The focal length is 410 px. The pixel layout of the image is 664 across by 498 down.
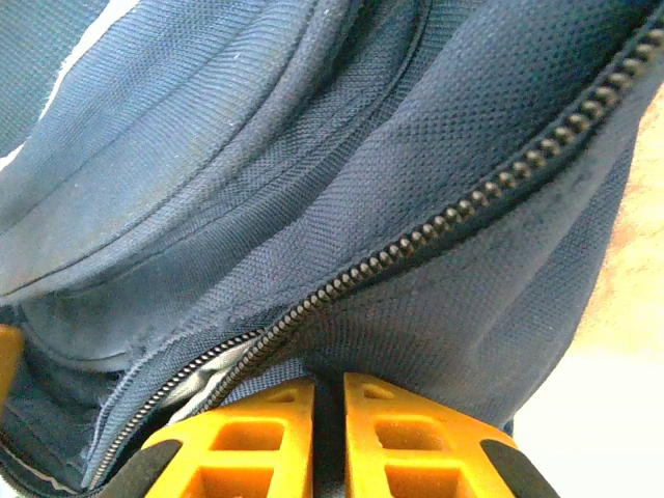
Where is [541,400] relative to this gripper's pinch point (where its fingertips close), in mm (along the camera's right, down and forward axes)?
(51, 3, 8)

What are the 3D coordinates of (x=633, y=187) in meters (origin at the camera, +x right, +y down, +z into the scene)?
(0.067, -0.014, 0.090)

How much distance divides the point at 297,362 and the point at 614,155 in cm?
7.0

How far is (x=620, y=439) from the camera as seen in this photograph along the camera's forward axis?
0.092 metres

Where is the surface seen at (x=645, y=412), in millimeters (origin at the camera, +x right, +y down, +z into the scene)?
(70, 37, 90)

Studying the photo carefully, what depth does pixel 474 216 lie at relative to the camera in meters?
0.067

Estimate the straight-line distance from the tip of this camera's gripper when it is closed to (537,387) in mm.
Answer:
48

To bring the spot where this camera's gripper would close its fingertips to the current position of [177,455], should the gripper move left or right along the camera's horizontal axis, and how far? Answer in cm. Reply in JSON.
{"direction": "left", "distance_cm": 2.4}

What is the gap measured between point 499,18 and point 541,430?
9.4 cm

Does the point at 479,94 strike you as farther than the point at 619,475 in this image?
No

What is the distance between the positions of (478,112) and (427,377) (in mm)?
53

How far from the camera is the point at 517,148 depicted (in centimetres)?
6.4

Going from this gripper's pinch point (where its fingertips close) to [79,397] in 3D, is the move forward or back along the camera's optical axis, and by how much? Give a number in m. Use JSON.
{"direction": "forward", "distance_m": 0.074}

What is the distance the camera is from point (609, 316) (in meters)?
0.094

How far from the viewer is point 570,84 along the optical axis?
6.1 centimetres

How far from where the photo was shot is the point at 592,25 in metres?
0.057

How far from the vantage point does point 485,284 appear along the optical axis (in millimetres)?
73

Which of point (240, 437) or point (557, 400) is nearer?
point (240, 437)

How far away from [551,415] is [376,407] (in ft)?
0.178

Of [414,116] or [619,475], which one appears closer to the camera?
[414,116]

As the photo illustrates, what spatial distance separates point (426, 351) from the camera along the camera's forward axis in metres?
0.081

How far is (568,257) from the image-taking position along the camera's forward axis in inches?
3.07

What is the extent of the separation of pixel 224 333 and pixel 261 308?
13mm

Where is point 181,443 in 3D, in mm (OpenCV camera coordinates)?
(-24, 31, 63)

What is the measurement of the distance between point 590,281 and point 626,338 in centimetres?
2.3
